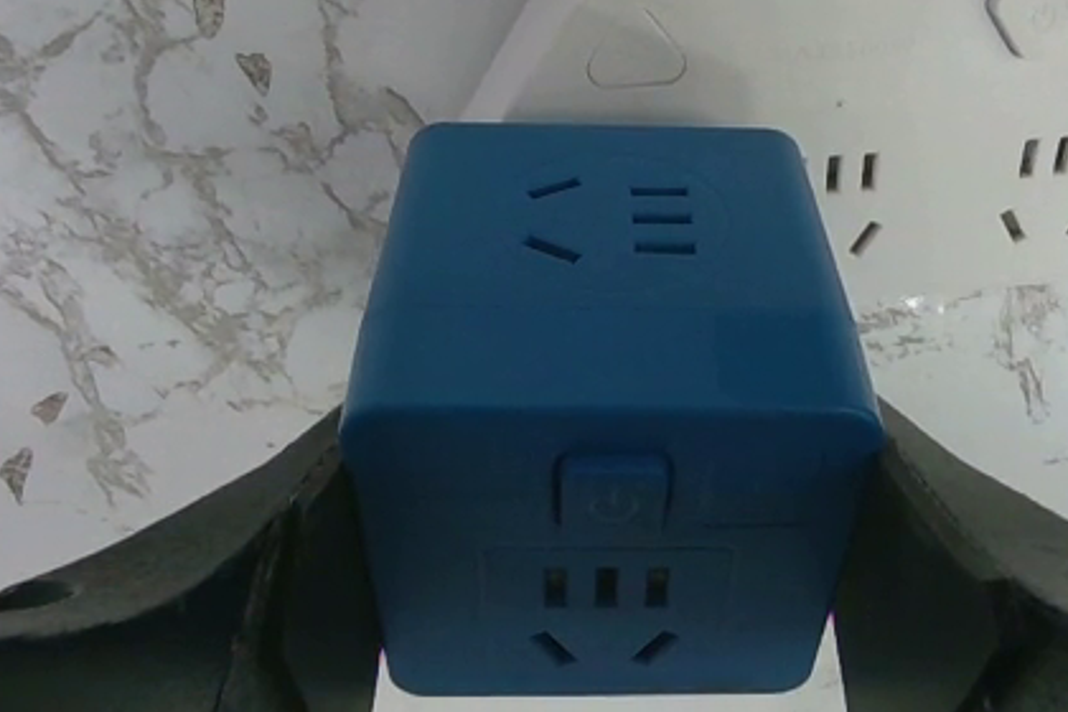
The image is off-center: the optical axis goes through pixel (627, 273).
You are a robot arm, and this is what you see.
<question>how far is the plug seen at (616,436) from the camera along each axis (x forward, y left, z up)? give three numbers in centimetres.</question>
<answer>(10.6, 0.1, -1.7)</answer>
